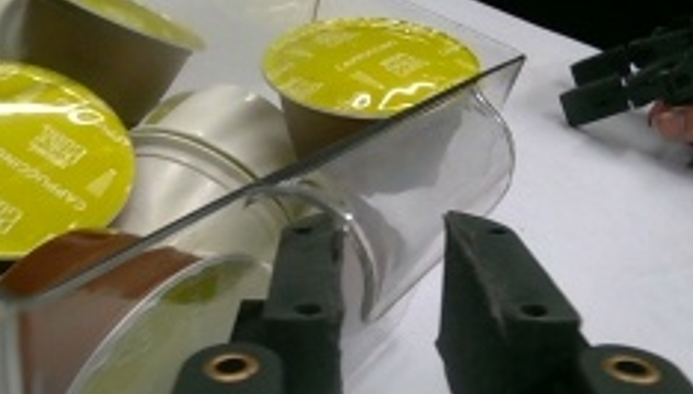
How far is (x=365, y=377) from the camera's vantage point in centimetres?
20.2

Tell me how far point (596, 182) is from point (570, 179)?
17mm

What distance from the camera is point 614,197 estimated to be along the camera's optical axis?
0.363 meters

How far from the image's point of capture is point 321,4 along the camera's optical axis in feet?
0.657

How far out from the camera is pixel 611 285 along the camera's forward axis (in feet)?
0.931

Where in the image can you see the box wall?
(430, 164)

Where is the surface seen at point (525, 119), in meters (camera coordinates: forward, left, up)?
(0.429, -0.117, 0.050)

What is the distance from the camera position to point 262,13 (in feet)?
0.658

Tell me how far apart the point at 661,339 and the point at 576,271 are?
0.146 ft

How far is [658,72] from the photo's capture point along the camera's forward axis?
0.392 m

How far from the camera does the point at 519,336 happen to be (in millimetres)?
71

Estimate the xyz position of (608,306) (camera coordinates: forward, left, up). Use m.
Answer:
(0.270, -0.110, -0.046)

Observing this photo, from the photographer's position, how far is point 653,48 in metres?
0.470
